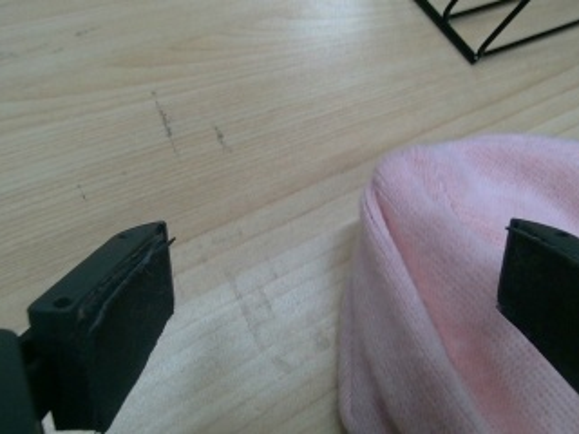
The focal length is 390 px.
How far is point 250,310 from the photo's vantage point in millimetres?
150

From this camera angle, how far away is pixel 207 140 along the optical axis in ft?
0.60

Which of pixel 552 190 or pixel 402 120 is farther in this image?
pixel 402 120

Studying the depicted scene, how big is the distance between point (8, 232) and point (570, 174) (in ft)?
0.72

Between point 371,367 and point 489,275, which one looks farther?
point 371,367

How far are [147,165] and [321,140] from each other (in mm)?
80

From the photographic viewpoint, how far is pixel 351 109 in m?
0.20

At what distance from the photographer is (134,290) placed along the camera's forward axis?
77mm

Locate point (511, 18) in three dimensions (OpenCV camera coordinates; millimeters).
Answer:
(125, -112, 217)

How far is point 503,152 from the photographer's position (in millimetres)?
149

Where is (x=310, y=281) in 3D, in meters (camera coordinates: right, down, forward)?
(0.008, 0.026, 0.156)

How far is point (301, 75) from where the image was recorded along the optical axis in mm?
205

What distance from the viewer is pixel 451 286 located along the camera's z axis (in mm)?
111

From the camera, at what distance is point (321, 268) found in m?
0.16

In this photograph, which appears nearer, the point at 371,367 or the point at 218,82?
the point at 371,367

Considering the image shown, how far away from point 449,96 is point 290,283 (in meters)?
0.13

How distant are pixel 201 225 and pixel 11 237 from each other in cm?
7.5
